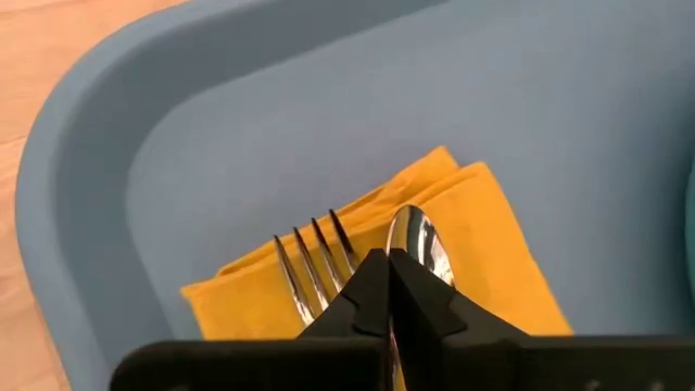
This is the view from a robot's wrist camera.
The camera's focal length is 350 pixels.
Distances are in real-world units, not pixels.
Between point (88, 197) and point (578, 234), the distance is nineteen centimetres.
From where the picture was taken, point (432, 153) is about fourteen centimetres away.
Point (635, 19) lies at a distance from point (432, 153) of about thirteen centimetres.
Looking through the camera, point (550, 165) is about fifteen centimetres away.
Comparing point (635, 19) and point (88, 197), the more distant object is point (635, 19).
In this image, the depth of point (93, 30) is roughly thirteen centimetres.
Relative to the camera, point (503, 101) sits at a depth of fifteen centimetres.
